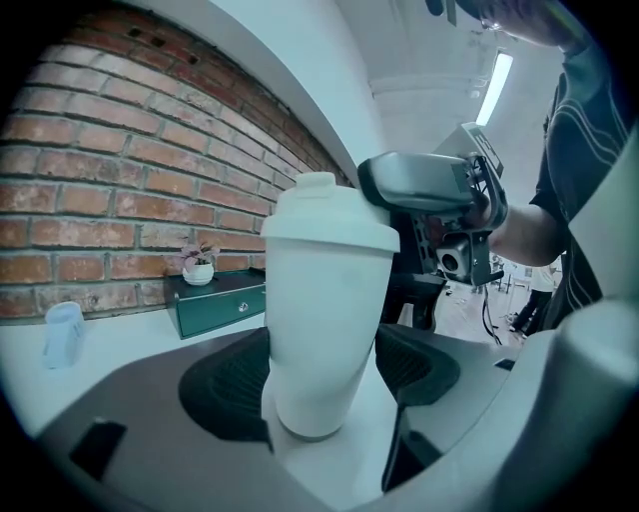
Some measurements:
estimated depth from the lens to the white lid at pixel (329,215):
56 millimeters
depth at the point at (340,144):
628 millimeters
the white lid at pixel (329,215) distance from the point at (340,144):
777 millimeters
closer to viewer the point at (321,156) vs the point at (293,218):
The point at (293,218)
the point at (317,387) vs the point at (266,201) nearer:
The point at (317,387)
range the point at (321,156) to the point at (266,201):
475 millimeters
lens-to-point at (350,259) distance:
59 millimeters
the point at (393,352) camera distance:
65 millimeters
